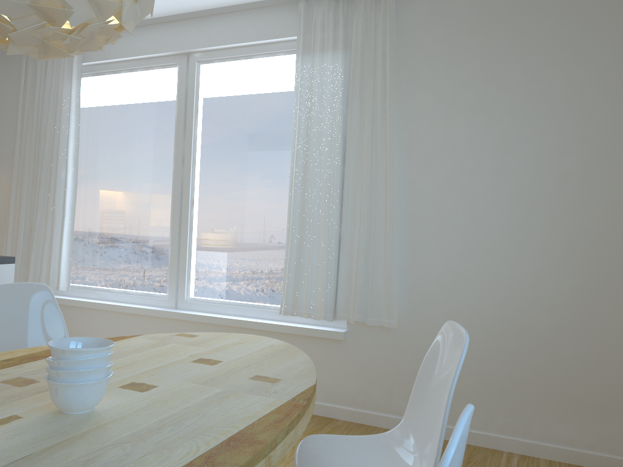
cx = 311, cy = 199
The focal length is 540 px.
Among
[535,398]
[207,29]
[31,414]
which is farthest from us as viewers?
[207,29]

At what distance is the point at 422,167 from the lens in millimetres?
3224

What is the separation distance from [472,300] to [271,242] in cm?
139

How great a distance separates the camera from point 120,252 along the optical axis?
14.0 ft

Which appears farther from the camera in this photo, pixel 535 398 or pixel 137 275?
pixel 137 275

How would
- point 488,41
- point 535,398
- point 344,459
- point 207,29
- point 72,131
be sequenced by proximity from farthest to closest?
point 72,131 > point 207,29 > point 488,41 > point 535,398 > point 344,459

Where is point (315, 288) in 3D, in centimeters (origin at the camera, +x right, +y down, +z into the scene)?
(2, 55, 334)

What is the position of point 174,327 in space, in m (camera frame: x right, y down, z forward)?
(-0.99, 0.93, 3.90)

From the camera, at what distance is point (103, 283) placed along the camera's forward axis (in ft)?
14.2

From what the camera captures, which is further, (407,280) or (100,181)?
(100,181)

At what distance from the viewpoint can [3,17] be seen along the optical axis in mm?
1196

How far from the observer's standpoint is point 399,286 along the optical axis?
324 centimetres

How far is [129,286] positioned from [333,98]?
2193mm

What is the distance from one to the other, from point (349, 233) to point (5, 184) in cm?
326

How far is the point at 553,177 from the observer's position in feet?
9.60

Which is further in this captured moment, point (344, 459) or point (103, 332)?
point (103, 332)

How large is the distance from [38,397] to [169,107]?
3.06 meters

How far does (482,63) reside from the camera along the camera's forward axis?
3119mm

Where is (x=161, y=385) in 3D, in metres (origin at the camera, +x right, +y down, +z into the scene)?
(-0.42, 0.52, 1.51)

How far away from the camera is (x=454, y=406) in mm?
3064

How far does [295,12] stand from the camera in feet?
11.9

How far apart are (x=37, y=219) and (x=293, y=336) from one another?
239 cm

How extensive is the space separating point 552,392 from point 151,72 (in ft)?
11.6
